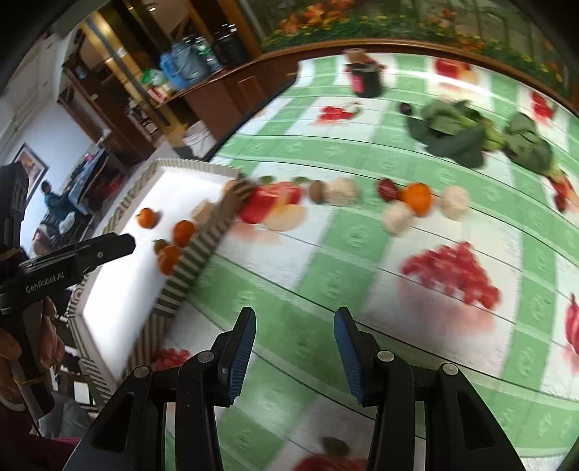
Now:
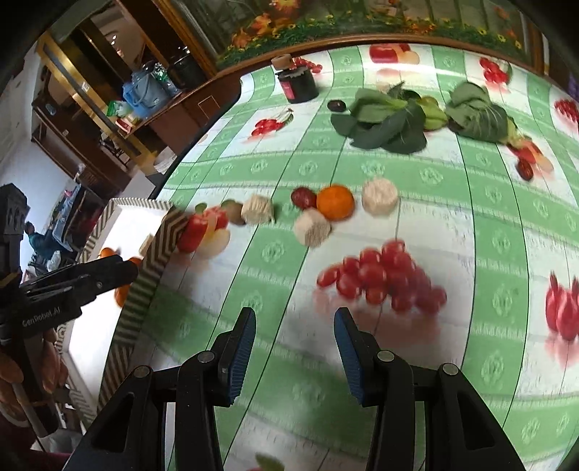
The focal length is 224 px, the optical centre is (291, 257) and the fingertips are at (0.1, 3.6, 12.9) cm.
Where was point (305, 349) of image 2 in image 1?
[386, 330]
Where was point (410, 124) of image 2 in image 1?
[477, 142]
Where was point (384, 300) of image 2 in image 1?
[455, 293]
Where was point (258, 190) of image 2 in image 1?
[337, 173]
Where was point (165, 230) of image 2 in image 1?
[231, 197]
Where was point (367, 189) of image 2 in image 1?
[448, 193]
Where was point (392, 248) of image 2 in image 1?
[463, 249]
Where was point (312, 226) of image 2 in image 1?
[401, 218]
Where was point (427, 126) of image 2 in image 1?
[486, 146]
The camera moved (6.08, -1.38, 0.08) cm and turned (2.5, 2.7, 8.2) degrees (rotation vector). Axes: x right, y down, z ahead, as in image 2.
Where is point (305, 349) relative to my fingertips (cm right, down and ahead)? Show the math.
Match in image 1: (386, 330)
Lens distortion: too large to triangulate
Depth ≈ 14.8 cm
Right of the camera ≈ 1.0 cm
Down from the camera ≈ 6.5 cm
Offset = (right, down, depth) − fingertips = (1.0, 6.5, 14.8) − (0.1, 3.6, 12.9) = (0.9, 2.9, 1.9) cm
Would closing now pinch that exact spot? no
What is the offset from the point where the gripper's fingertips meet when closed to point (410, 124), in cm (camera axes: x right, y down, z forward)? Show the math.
Match in image 1: (477, 142)
Lens distortion: too large to triangulate
Depth ≈ 18.4 cm
Right of the camera ≈ 12.9 cm
Down from the camera ≈ -14.4 cm
Offset = (right, down, depth) − fingertips = (12.9, -14.4, 18.4) − (0.1, 3.6, 12.9) = (12.8, -18.0, 5.5) cm
Would closing now pinch that exact spot? no
